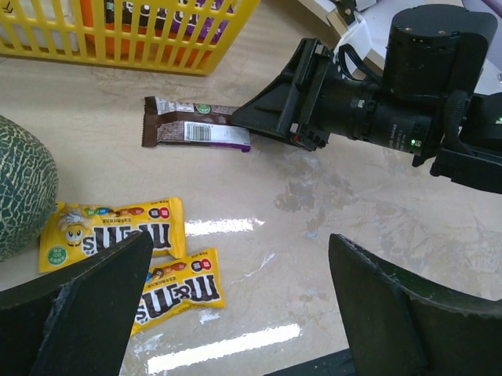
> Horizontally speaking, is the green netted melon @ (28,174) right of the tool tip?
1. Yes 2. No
2. No
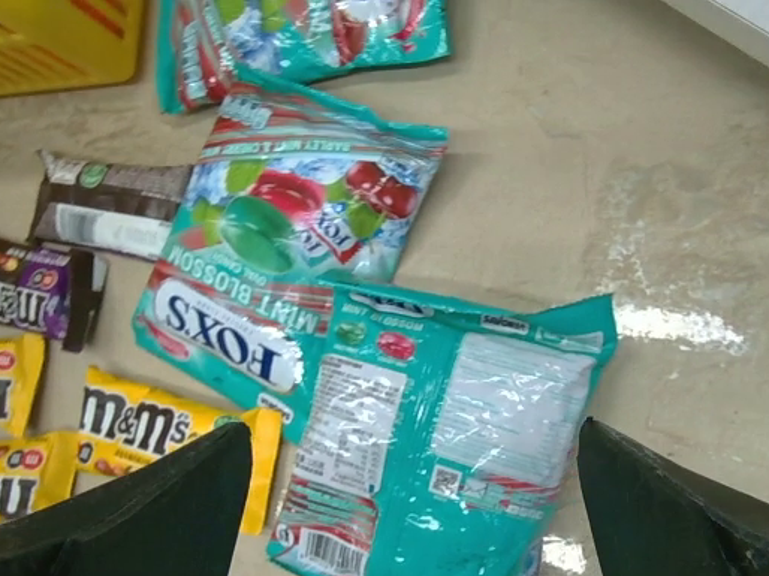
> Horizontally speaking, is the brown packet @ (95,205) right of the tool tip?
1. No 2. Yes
1. No
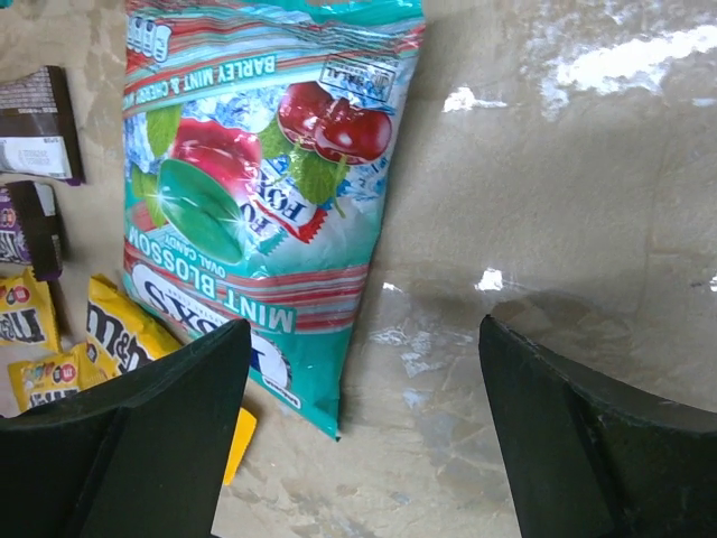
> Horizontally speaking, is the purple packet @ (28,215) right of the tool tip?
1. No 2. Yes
1. No
